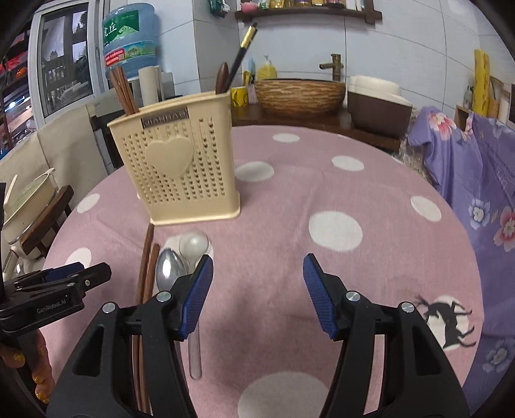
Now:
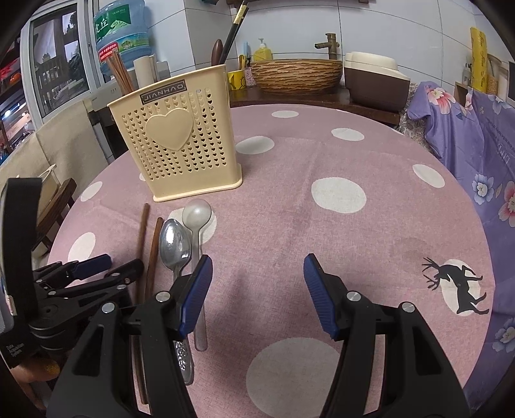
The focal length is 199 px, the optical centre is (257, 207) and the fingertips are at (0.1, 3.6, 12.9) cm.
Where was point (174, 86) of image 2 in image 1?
[176, 113]
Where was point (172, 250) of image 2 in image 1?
[168, 280]
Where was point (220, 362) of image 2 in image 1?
[214, 390]
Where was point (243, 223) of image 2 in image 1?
[240, 257]
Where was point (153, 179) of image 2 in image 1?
[150, 203]
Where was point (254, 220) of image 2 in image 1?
[250, 255]
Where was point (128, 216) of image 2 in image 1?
[125, 237]
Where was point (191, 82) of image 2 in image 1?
[194, 110]
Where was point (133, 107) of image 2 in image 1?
[134, 130]
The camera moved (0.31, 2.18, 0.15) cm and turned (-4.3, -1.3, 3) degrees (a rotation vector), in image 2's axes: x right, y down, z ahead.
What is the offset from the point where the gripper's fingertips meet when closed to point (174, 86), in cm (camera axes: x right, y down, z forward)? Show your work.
Match in image 1: (176, 113)
Lens distortion: too large to triangulate
Estimated depth ≈ 16.0 cm
Right of the camera ≈ -8.4 cm
Down from the camera ≈ -12.2 cm
Offset = (right, down, depth) − fingertips = (-8.4, -12.2, 16.0) − (0.1, 3.6, 12.9) = (-8.5, -15.8, 3.1) cm
Between the fingers? no
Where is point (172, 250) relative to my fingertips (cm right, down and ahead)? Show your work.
Match in image 1: (168, 280)
Lens distortion: too large to triangulate
Estimated depth ≈ 18.1 cm
Right of the camera ≈ -8.5 cm
Down from the camera ≈ 4.3 cm
Offset = (right, down, depth) − fingertips = (-8.5, 4.3, 18.1) − (0.1, 3.6, 12.9) = (-8.6, 0.7, 5.2) cm
Between the fingers? no
